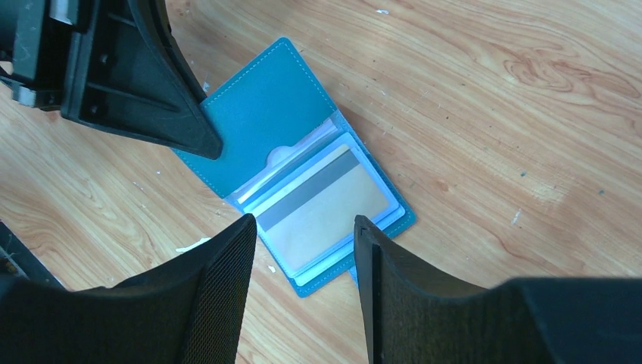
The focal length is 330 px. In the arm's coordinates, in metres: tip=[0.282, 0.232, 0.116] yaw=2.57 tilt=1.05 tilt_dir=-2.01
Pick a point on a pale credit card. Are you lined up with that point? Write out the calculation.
Pale credit card: at (321, 208)
Spot straight below the gripper: (337, 227)
Gap right in the picture ≈ -0.010 m
Gap up in the picture ≈ 0.014 m
Picture right, in the arm's axes = (cos(yaw), sin(yaw)) = (cos(2.57), sin(2.57)) = (-0.841, 0.541)
Picture up, in the arm's axes = (-sin(yaw), cos(yaw)) = (-0.541, -0.841)
Move = gap right * picture right + gap up * picture up = -0.010 * (-0.841, 0.541) + 0.014 * (-0.541, -0.841) = (0.001, -0.017) m
New position = tip + move = (0.282, 0.232) + (0.001, -0.017) = (0.283, 0.215) m
Distance to move = sqrt(0.001^2 + (-0.017)^2) = 0.017 m
Lined up (within 0.02 m)? 0.017 < 0.02, so yes
